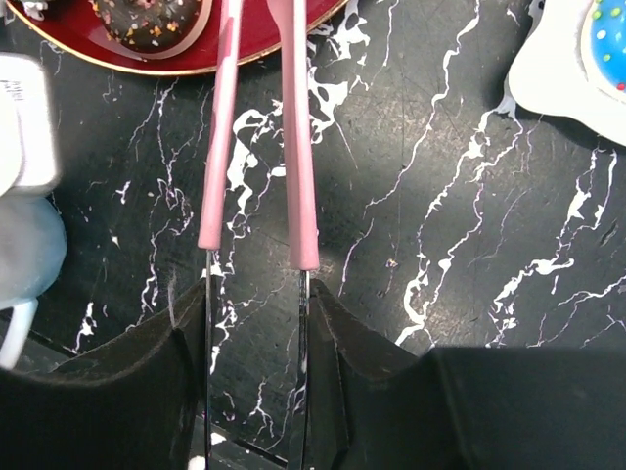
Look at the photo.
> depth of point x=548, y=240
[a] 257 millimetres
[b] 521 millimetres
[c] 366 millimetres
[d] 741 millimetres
[a] 257 millimetres
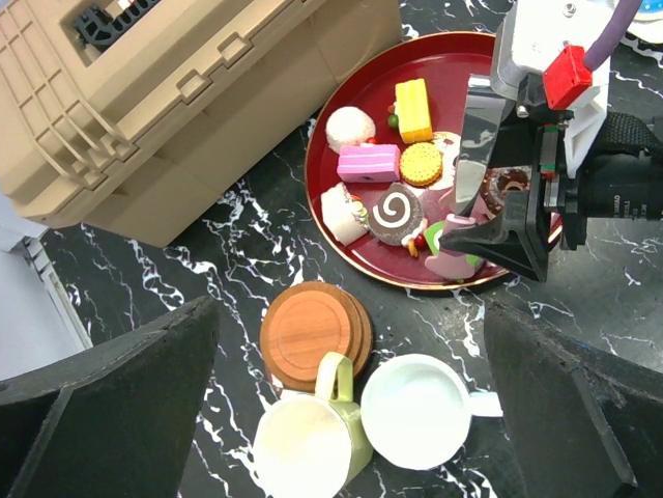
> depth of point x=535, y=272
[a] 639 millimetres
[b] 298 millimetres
[b] 298 millimetres
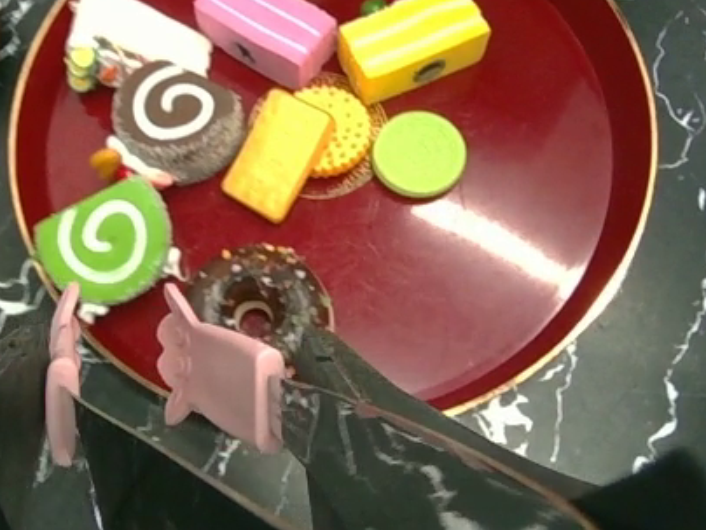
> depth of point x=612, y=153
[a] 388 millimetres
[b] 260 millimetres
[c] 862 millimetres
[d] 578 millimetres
[a] 388 millimetres
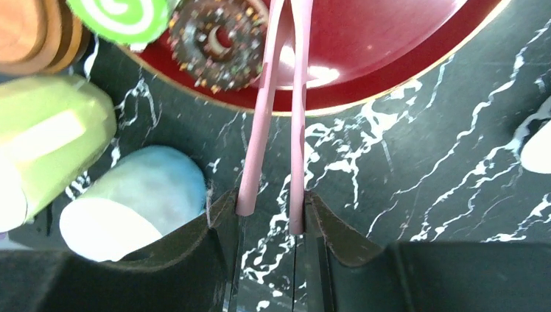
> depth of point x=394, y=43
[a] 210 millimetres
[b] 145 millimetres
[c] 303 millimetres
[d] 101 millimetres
[a] 210 millimetres
